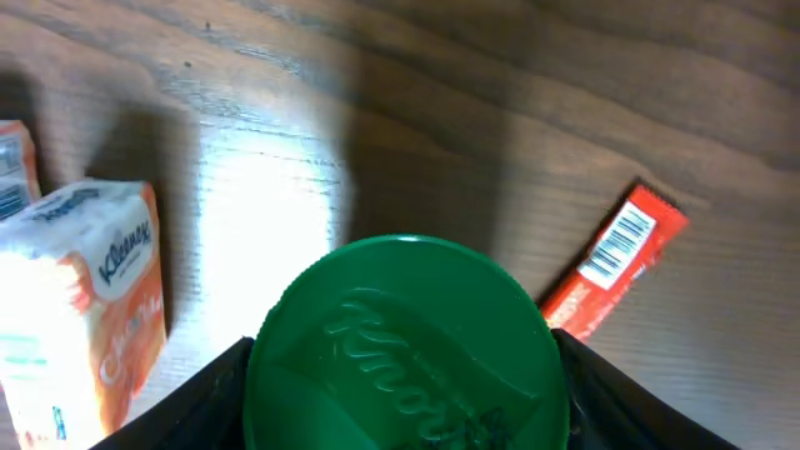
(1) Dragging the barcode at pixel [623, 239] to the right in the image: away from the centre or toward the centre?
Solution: away from the centre
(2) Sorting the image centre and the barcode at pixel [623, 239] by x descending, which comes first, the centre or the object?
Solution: the object
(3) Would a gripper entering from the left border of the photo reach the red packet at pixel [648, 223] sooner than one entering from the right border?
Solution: no
